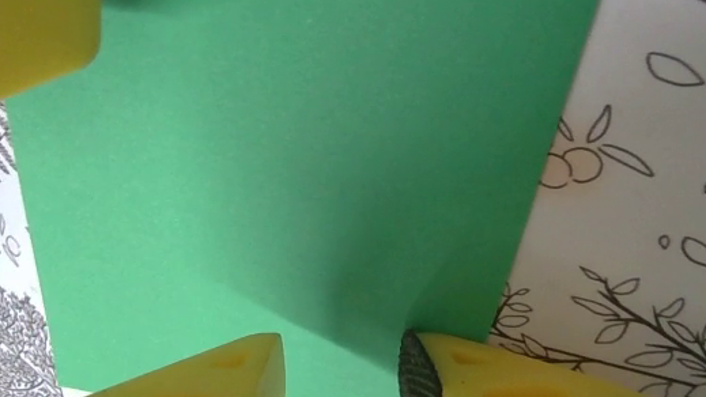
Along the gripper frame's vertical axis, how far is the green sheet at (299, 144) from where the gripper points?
up: 35mm
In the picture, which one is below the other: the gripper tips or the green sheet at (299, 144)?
the gripper tips
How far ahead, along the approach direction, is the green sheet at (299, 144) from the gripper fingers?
11mm
